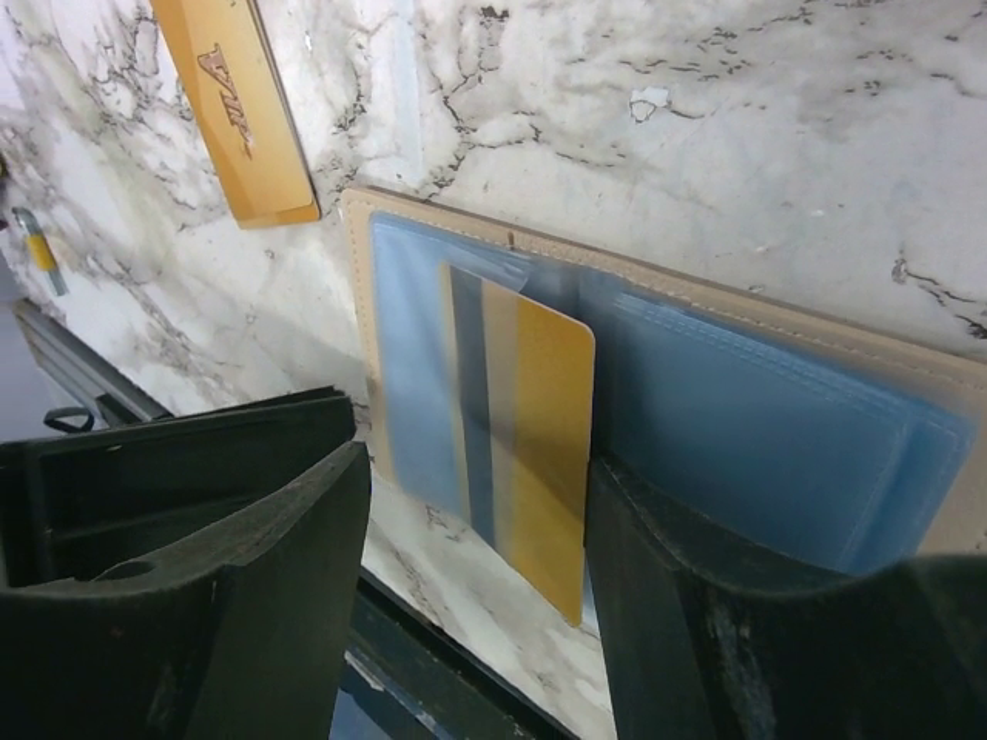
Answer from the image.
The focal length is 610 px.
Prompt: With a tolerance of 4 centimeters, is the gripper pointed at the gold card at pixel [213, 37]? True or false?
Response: false

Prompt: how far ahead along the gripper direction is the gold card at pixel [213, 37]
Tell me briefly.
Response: 11.2 centimeters ahead.

